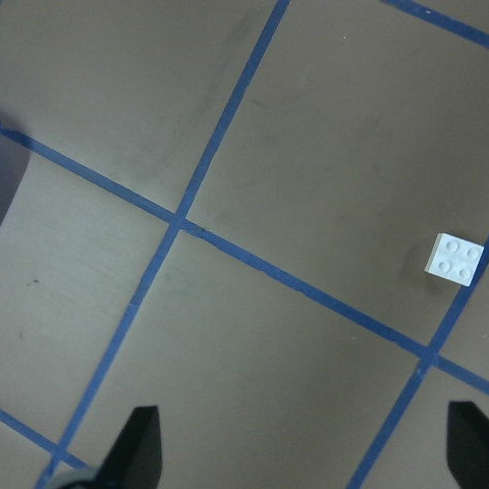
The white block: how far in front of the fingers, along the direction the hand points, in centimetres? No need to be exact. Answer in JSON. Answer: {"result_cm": 20}
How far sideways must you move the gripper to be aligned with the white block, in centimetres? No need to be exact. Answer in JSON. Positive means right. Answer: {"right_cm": 13}
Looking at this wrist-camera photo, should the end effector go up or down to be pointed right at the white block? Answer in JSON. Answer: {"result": "up"}
